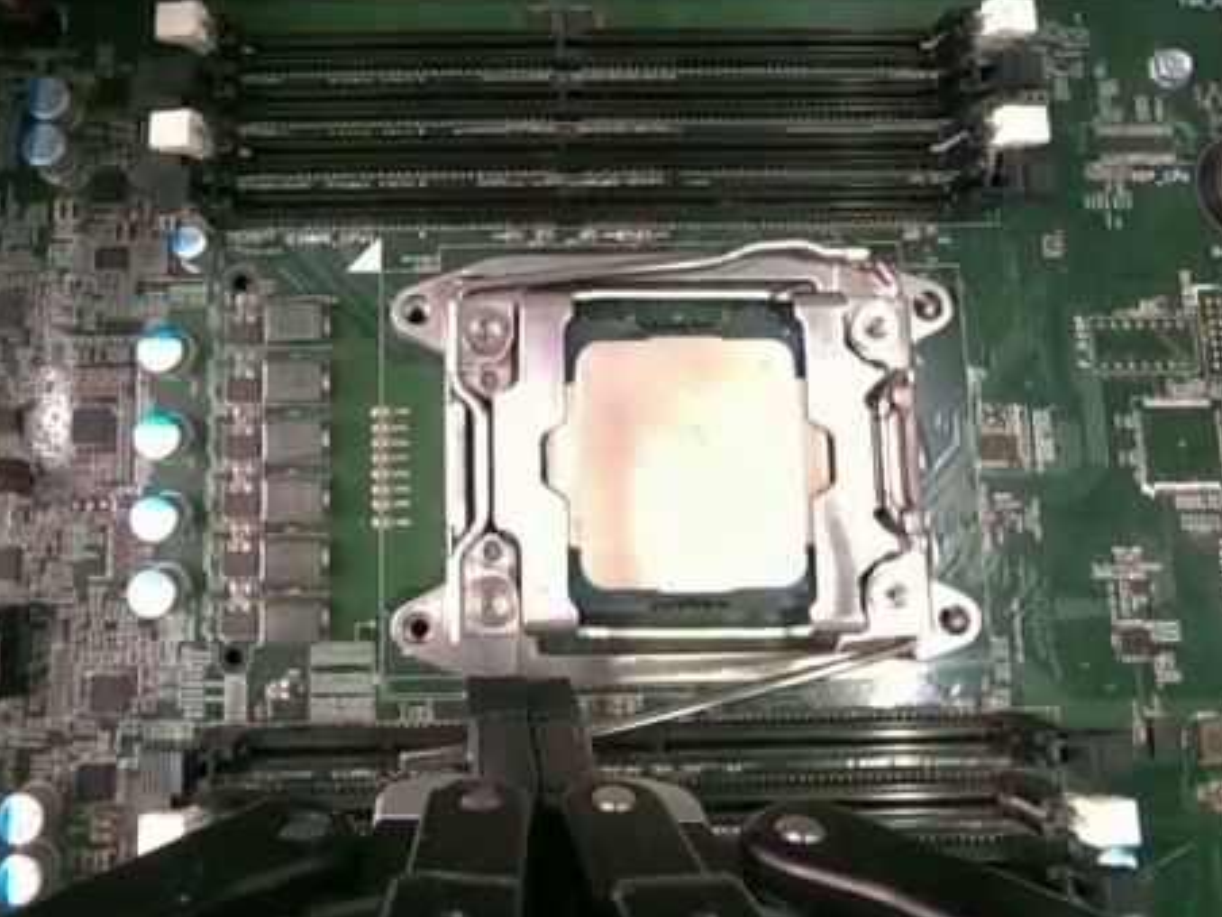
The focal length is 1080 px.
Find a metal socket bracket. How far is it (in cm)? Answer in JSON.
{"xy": [490, 461], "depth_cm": 18.6}
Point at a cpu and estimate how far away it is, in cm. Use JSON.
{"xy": [690, 461], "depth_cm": 18.4}
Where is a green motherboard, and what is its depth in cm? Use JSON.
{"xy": [28, 323], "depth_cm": 19.5}
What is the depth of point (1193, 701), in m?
0.186
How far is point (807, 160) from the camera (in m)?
0.199
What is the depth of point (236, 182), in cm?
19.8
